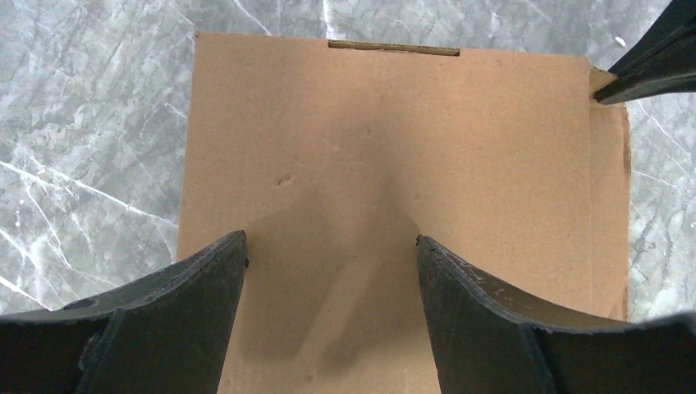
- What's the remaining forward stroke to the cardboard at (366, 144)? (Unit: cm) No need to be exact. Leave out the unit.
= 4
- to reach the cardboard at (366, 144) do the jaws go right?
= Yes
